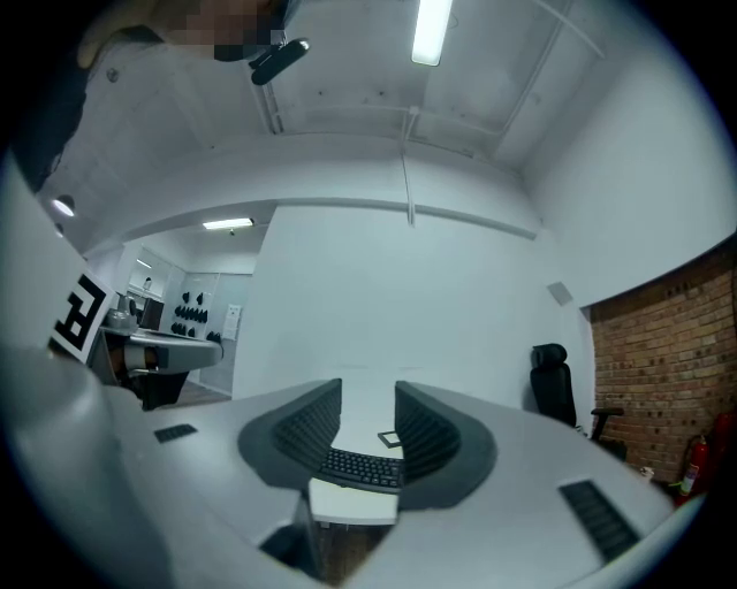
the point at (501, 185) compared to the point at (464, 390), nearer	point at (464, 390)
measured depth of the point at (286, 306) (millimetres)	921
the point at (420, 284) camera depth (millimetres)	1029
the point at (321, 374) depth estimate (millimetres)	827
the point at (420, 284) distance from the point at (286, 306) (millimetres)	799
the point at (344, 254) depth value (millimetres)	1053
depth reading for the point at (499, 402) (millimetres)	805
